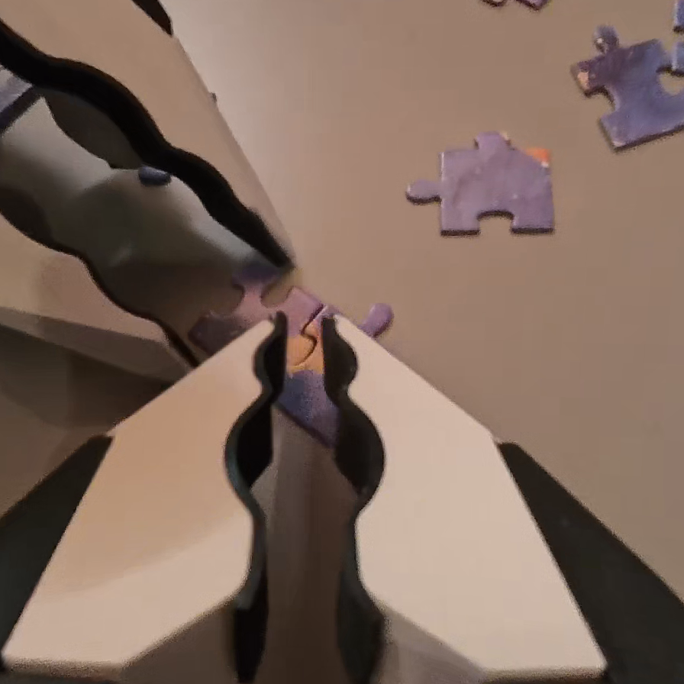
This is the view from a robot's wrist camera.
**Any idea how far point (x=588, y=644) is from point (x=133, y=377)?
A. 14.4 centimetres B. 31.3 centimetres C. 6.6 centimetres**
A

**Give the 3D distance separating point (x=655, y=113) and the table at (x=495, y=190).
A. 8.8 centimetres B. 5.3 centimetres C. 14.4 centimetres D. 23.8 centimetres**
B

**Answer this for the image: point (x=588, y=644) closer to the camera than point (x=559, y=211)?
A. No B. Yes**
B

